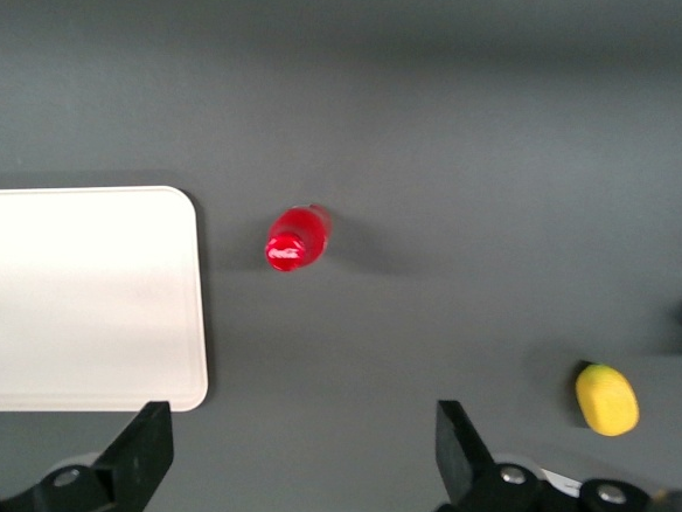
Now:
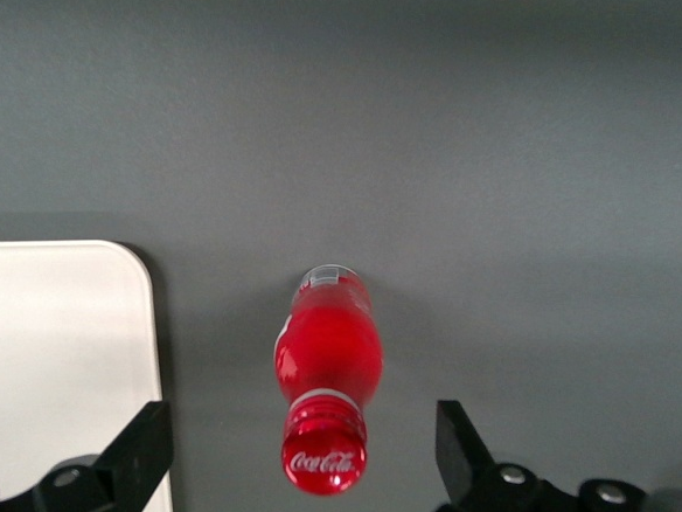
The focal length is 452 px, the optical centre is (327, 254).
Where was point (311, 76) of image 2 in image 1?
[295, 85]
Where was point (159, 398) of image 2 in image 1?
[200, 286]
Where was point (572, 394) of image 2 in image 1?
[467, 291]
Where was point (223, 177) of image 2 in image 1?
[242, 146]
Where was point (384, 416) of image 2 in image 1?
[343, 303]
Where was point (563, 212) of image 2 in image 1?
[456, 169]
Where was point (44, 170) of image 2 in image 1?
[135, 142]
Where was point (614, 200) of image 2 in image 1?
[489, 161]
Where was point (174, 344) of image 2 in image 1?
[210, 252]
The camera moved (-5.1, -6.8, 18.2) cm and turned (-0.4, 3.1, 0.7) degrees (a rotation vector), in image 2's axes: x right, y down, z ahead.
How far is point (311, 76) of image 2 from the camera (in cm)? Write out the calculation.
Same point in image 1: (295, 85)
Lens distortion: small
Without the rotation = (295, 85) rotated by (0.4, -3.1, -0.7) degrees = (268, 81)
Parallax in x = 268 − 311 = -43 px
Pixels from centre = 268 − 327 = -59 px
Depth = (focal length × move right − pixels from centre × move ahead) ÷ parallax = (452 × (-5.1) − (-59) × 18.2) ÷ (-43) = (-2305.2 − (-1073.8)) ÷ (-43) = -1231.4 ÷ (-43) = 28.6 cm
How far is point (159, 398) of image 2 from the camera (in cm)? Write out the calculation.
Same point in image 1: (200, 286)
Lens distortion: small
Without the rotation = (200, 286) rotated by (0.4, -3.1, -0.7) degrees = (174, 285)
Parallax in y = 285 − 398 = -113 px
Pixels from centre = 285 − 254 = 31 px
Depth = (focal length × move down − pixels from centre × move ahead) ÷ parallax = (452 × (-6.8) − 31 × 18.2) ÷ (-113) = (-3073.6 − 564.2) ÷ (-113) = -3637.8 ÷ (-113) = 32.2 cm
